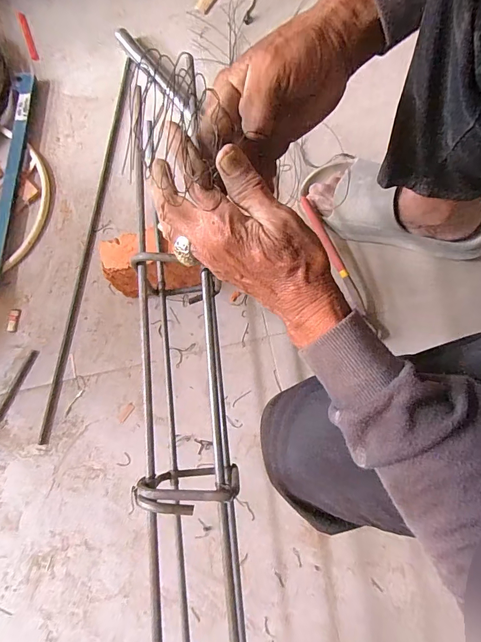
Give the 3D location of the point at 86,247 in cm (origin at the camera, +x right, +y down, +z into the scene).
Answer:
(-23.6, -11.3, 56.8)

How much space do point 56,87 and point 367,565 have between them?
0.86m

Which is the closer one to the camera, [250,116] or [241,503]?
[250,116]

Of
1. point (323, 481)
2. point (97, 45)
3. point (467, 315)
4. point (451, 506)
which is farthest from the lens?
point (97, 45)

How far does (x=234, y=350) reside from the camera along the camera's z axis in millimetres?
528

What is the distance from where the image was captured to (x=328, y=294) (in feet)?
0.83

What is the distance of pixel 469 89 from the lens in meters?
0.22

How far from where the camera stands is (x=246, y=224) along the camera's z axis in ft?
0.81

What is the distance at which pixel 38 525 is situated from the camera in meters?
0.48

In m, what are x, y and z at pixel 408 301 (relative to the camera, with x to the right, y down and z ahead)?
(0.248, -0.028, 0.544)

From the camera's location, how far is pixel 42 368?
1.740 feet

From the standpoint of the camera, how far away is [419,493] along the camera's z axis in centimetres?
23.0

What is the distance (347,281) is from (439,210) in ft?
0.46

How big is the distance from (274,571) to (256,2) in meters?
0.90

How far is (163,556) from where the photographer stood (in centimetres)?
48.5

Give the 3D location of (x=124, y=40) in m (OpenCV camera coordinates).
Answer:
(-0.194, -0.471, 0.620)

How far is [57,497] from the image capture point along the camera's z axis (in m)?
0.49

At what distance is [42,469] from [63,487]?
0.04 meters

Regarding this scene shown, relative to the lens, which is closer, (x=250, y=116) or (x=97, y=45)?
(x=250, y=116)

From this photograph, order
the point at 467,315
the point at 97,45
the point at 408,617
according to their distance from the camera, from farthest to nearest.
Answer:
the point at 97,45 > the point at 467,315 > the point at 408,617

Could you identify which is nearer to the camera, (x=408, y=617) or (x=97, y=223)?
(x=408, y=617)

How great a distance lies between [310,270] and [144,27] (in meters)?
0.69

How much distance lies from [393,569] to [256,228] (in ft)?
1.53
